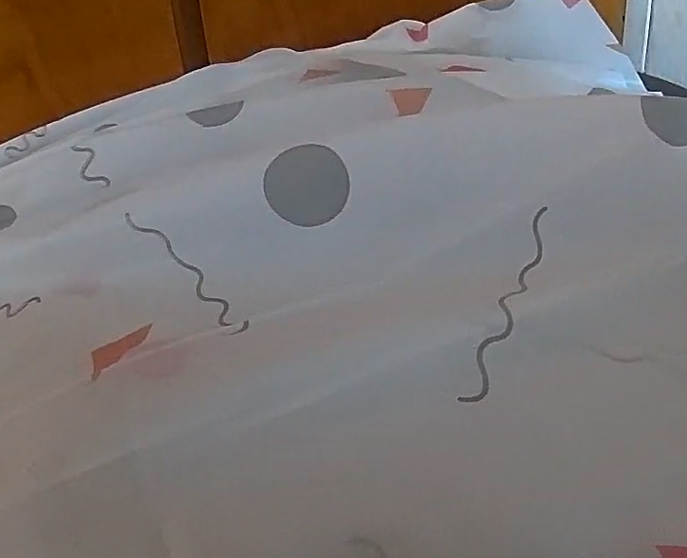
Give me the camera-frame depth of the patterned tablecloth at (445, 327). 17.5 cm
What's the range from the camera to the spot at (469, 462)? 13.5 cm
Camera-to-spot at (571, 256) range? 19.1 cm
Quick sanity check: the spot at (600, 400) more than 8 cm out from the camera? Yes
